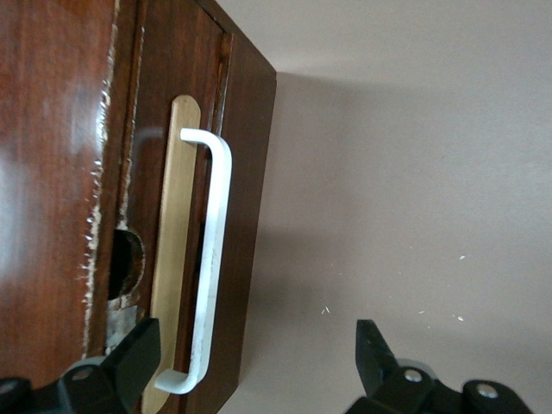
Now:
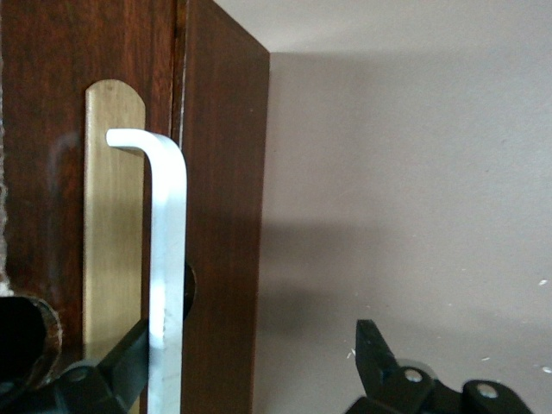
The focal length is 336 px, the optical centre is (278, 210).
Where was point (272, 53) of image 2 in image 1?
[278, 73]
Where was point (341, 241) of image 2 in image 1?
[323, 223]
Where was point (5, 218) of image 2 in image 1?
[129, 180]
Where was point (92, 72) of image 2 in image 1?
[175, 90]
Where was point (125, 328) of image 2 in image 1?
[177, 266]
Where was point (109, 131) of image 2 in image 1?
[182, 129]
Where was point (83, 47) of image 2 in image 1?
[172, 73]
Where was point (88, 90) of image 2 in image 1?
[173, 102]
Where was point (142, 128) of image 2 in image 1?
[199, 128]
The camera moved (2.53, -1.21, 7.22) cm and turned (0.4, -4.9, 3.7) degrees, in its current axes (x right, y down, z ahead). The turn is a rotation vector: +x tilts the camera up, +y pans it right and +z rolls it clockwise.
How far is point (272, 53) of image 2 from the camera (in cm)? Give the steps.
In image 1: (278, 73)
Lens distortion: small
Corrected for the turn = (278, 73) rotated by (-0.4, 4.9, -3.7) degrees = (298, 75)
Parallax in x = 298 − 272 = 26 px
Pixels from centre = 298 − 278 = 20 px
Depth = (focal length × move right − pixels from centre × move ahead) ÷ parallax = (336 × 2.53 − 20 × 7.22) ÷ 26 = (850.08 − 144.4) ÷ 26 = 705.68 ÷ 26 = 27.1 cm
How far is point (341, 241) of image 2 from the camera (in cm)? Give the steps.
In image 1: (323, 223)
Lens distortion: small
Corrected for the turn = (323, 223) rotated by (-0.4, 4.9, -3.7) degrees = (353, 222)
Parallax in y = 222 − 241 = -19 px
Pixels from centre = 222 − 210 = 12 px
Depth = (focal length × move down − pixels from centre × move ahead) ÷ parallax = (336 × (-1.21) − 12 × 7.22) ÷ (-19) = (-406.56 − 86.64) ÷ (-19) = -493.2 ÷ (-19) = 26.0 cm
